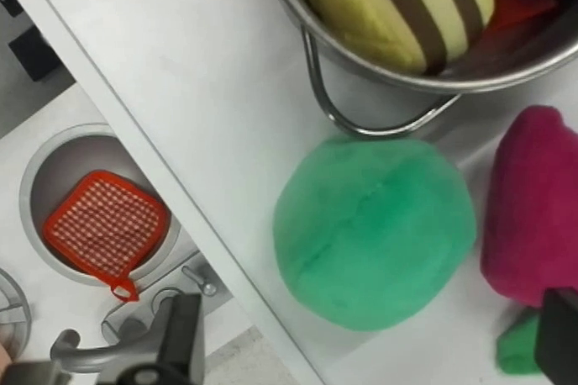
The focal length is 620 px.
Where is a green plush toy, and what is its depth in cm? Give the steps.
Position in the image: (374, 229)
Opposite edges: (311, 309), (429, 144)
Size in the image = √((429 - 311)² + (309 - 144)²) = 203 px
Physical size ≈ 6.5 cm
Distance from the camera = focal length · physical size / size in the image = 620 · 6.5 / 203 = 19.9 cm
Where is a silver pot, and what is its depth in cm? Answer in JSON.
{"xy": [512, 59], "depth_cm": 19.2}
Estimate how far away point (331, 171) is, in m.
0.196
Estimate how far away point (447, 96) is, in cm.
20.0
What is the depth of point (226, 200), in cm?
24.2
